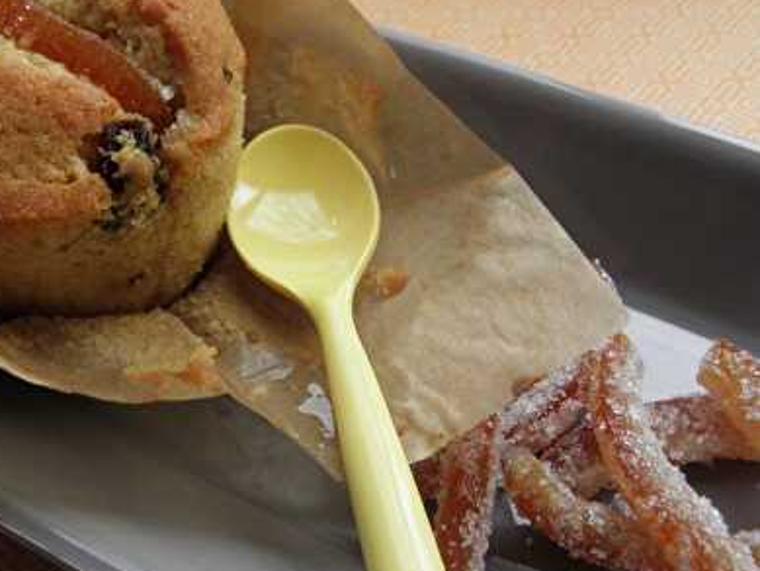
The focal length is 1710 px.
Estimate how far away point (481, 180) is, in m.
0.311
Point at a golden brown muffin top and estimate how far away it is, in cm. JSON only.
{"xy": [32, 104], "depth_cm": 27.9}
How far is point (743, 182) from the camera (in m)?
0.316
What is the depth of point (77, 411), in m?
0.289
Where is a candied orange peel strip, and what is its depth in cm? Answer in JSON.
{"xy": [55, 38], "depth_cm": 28.5}
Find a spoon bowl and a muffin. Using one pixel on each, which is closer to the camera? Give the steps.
Spoon bowl: pixel (303, 212), depth ≈ 31.4 cm
Muffin: pixel (61, 120), depth ≈ 27.9 cm
Depths: 27.9 < 31.4
Closer: muffin
